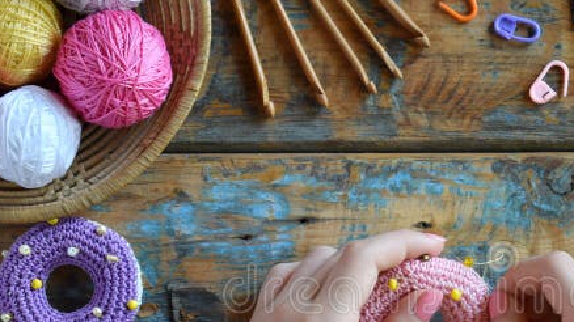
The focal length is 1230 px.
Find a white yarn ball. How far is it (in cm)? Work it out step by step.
Position in the image: (30, 136)
Edges: (17, 183), (45, 89)
Span in the image = sqrt((45 - 17)^2 + (183 - 89)^2) = 98 px
Physical span: about 4.6 cm
Depth = focal length * physical span / span in the image = 1230 * 4.6 / 98 = 57.7 cm
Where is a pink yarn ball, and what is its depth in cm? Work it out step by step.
Position in the image: (114, 68)
Edges: (79, 21), (150, 115)
Span in the image = sqrt((150 - 79)^2 + (115 - 21)^2) = 118 px
Physical span: about 5.6 cm
Depth = focal length * physical span / span in the image = 1230 * 5.6 / 118 = 58.4 cm
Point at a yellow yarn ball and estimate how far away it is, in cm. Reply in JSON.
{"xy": [13, 34], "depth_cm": 58.0}
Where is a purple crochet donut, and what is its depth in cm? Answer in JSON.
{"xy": [85, 320], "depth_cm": 60.0}
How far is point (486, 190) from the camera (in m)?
0.625
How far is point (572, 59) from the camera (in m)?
0.629
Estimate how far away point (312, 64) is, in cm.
63.2
